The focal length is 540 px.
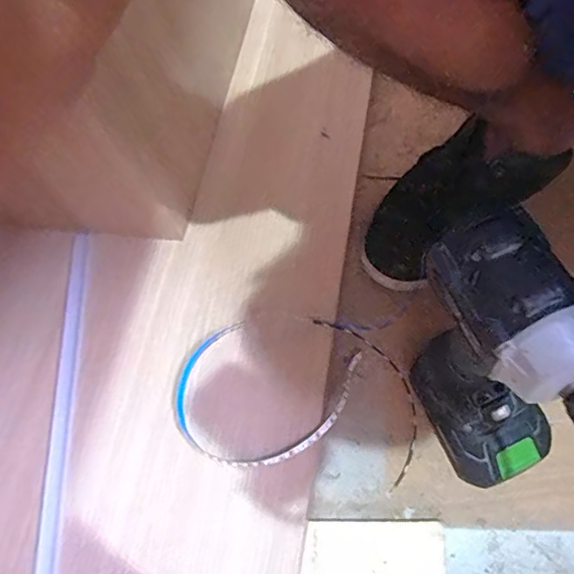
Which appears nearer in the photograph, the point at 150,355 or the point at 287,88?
the point at 150,355

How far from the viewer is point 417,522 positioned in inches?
16.17

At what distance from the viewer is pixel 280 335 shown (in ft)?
1.595

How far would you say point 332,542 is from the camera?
16.39 inches

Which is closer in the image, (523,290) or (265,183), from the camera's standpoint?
(523,290)

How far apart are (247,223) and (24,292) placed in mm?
213

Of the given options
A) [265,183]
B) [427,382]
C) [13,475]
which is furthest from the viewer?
[265,183]

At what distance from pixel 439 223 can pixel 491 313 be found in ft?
0.849

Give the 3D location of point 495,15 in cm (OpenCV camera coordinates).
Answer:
(9.9, -12.8, 25.1)

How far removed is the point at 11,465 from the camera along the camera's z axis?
1.611 ft

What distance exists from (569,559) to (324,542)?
19.3cm

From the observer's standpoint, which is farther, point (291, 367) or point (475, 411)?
point (291, 367)

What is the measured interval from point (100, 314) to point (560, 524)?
0.435 metres

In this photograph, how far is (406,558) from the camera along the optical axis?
0.395 m

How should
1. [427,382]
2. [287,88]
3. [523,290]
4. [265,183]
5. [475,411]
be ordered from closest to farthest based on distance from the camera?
[523,290], [475,411], [427,382], [265,183], [287,88]

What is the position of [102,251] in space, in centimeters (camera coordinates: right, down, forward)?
(-16.6, -3.2, 55.3)

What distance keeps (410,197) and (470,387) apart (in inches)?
8.28

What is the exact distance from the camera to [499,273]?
0.261 meters

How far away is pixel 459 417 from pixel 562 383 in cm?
16.9

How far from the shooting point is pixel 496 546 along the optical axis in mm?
399

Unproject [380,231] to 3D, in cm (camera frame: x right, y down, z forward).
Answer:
(9.3, -5.3, 52.5)

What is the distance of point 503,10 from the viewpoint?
250 millimetres

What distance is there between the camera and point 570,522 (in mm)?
394
